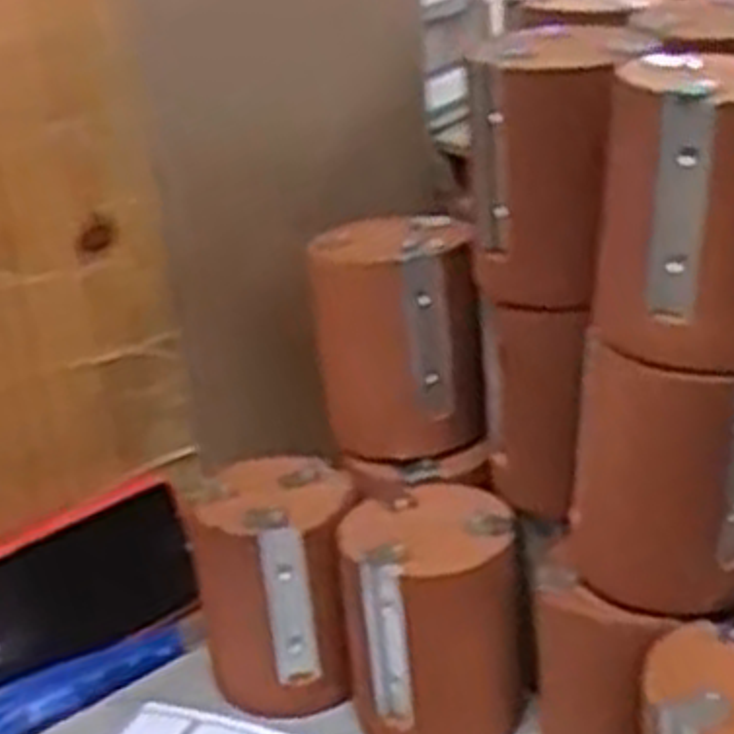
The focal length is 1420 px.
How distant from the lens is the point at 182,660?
0.727 meters

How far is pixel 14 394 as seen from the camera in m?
0.707

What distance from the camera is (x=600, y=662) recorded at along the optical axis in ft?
1.846

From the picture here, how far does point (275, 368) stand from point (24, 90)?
218mm

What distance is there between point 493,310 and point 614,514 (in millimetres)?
102

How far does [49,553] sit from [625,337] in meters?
0.344

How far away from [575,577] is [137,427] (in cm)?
27.9

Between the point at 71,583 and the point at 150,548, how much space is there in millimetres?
44

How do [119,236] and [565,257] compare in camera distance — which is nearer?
[565,257]

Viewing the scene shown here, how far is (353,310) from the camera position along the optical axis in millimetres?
681

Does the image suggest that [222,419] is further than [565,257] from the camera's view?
Yes

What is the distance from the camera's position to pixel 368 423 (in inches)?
27.78

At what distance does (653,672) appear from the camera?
51.9 cm

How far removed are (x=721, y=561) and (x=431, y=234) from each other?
22.2cm

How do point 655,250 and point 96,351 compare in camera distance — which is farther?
point 96,351

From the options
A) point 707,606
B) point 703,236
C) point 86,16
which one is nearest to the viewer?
point 703,236

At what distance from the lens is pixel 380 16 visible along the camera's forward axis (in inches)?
31.75

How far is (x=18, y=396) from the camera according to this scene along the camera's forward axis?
709 mm

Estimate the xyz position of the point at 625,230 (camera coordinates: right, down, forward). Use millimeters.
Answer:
(96, -50, 522)

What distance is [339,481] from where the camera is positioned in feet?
2.215

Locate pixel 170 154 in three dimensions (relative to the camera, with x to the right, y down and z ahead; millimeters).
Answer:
(-96, -104, 697)

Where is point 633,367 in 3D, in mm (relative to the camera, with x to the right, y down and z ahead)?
(99, 0, 525)

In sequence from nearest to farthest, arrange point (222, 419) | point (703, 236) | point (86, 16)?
1. point (703, 236)
2. point (86, 16)
3. point (222, 419)
